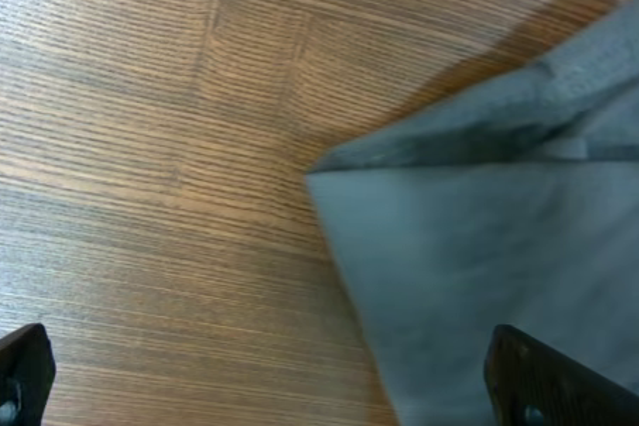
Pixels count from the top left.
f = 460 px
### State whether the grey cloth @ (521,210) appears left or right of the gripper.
right

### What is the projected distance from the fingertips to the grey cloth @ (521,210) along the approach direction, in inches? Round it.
5

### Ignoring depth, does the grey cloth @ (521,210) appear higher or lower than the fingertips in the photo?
higher

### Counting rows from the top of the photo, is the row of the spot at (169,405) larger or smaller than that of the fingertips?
larger

